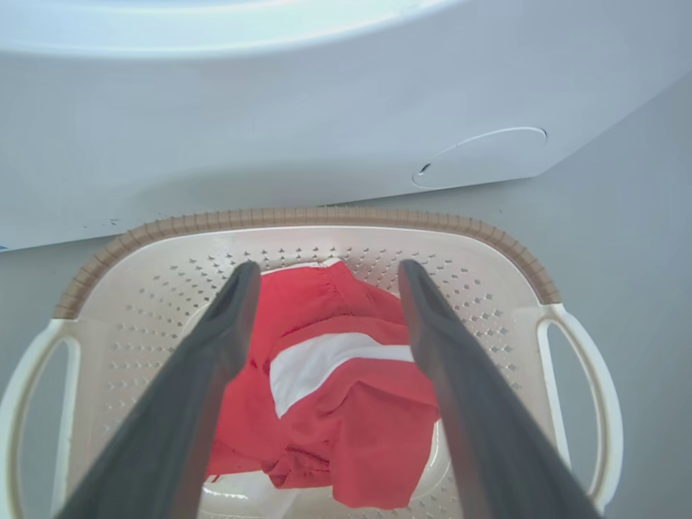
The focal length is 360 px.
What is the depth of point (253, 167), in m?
0.256
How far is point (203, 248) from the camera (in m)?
0.248
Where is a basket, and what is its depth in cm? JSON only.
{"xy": [138, 294], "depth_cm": 23.9}
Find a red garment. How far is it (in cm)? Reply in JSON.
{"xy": [347, 440], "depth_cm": 21.2}
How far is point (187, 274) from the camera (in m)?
0.271
